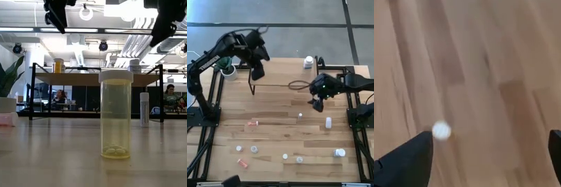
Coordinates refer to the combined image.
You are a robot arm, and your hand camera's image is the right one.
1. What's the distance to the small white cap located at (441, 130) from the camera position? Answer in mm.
322 mm.
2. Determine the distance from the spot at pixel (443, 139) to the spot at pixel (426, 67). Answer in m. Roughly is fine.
0.11 m.
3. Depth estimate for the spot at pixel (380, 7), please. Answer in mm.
383 mm.
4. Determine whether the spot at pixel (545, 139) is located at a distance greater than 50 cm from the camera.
No.
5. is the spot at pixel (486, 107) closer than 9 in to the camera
No.
